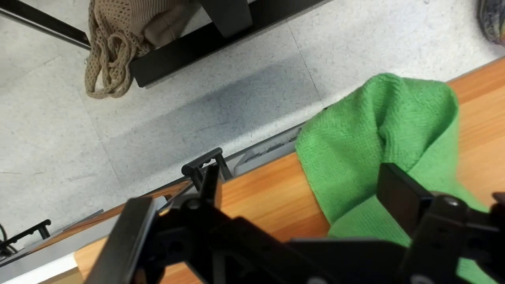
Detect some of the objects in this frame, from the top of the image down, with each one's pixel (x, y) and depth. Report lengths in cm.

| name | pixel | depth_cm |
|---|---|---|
| black metal stand | [16, 10] | 21.9 |
| black metal stand | [229, 23] | 66.8 |
| beige mesh bag | [121, 31] | 75.5 |
| green cloth | [411, 124] | 16.0 |
| black metal stand | [193, 169] | 39.1 |
| black metal stand | [41, 227] | 69.3 |

